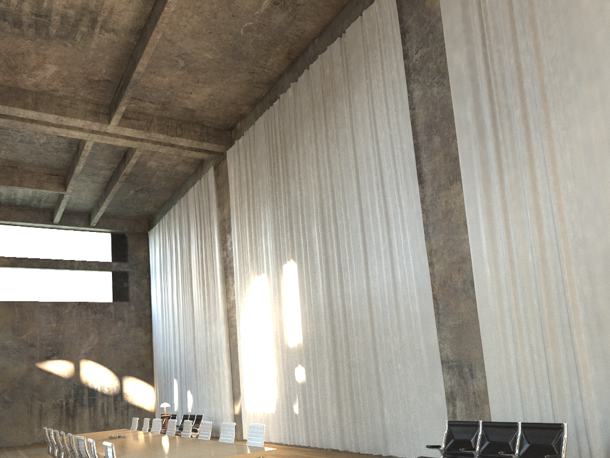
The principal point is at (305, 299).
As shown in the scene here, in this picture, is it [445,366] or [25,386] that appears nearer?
[445,366]

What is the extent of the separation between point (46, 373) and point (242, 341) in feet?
34.7

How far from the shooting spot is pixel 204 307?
685 inches

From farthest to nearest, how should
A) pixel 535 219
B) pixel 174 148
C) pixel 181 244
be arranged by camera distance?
pixel 181 244 > pixel 174 148 > pixel 535 219

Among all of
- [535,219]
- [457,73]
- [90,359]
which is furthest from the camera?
[90,359]

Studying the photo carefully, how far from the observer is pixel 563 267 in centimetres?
669

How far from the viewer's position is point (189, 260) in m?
18.7

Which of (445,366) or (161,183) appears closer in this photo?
(445,366)

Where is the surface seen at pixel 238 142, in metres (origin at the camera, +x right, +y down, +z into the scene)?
(-1.94, -4.59, 15.32)

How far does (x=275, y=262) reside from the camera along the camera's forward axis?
13.2 meters

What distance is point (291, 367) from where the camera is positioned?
12539 millimetres

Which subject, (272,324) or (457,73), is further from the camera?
(272,324)

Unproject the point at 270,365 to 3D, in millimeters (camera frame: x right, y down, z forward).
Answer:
(-881, 1681, 13469)

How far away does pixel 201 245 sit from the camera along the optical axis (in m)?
17.8

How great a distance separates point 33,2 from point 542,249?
1058cm

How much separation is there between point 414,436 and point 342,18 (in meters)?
8.78

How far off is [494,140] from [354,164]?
133 inches

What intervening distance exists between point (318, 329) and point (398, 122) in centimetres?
461

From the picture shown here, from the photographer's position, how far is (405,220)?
933 cm

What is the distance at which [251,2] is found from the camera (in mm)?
10857

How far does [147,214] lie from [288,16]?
13708mm

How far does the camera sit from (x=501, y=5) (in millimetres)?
7580

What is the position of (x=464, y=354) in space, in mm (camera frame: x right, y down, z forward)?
(2539, 867, 8312)
